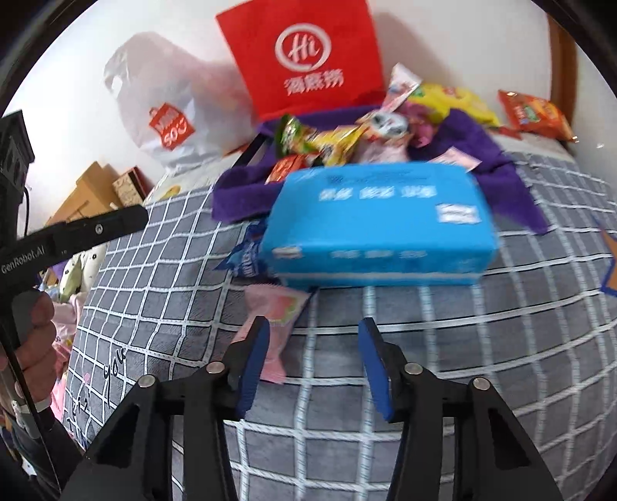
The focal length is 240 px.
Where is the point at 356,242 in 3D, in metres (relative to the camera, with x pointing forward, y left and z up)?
(0.137, -0.025, 0.011)

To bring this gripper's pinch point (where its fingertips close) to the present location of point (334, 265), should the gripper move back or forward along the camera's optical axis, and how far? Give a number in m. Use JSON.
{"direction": "forward", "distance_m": 0.027}

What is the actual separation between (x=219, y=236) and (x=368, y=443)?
24.6 centimetres

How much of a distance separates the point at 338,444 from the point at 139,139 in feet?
1.94

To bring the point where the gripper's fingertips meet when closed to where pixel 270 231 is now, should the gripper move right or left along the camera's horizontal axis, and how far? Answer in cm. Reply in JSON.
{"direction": "left", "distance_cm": 3.0}

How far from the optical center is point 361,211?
5.72 inches

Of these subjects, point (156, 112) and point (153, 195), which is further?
point (153, 195)

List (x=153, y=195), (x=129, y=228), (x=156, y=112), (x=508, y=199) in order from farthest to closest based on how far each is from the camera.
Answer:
(x=153, y=195), (x=156, y=112), (x=508, y=199), (x=129, y=228)

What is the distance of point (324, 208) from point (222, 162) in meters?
0.33

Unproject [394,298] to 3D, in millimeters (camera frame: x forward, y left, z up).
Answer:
(167, -60, -26)

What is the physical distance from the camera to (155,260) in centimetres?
26.8

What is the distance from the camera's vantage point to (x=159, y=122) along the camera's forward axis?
0.32 m

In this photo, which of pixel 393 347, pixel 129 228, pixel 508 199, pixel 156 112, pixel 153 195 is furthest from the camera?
pixel 153 195

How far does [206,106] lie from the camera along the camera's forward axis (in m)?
0.31

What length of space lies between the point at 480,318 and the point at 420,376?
108 millimetres

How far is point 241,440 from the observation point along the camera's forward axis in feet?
0.41

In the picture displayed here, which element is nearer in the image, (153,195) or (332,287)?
(332,287)

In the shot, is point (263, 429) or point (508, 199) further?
point (508, 199)

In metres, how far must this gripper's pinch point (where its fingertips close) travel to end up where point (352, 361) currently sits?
0.04

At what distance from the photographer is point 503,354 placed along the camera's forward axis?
117mm

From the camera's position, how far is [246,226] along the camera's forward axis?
0.826 feet

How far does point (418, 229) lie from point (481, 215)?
1.83 inches

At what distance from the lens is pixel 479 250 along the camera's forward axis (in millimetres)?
115

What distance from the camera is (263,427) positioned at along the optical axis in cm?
12.8

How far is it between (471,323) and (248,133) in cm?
45.4

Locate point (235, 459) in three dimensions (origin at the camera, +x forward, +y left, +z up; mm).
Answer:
(119, 56, -141)

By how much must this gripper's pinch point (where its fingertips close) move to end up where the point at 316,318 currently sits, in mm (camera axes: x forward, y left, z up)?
(45, -1, -6)
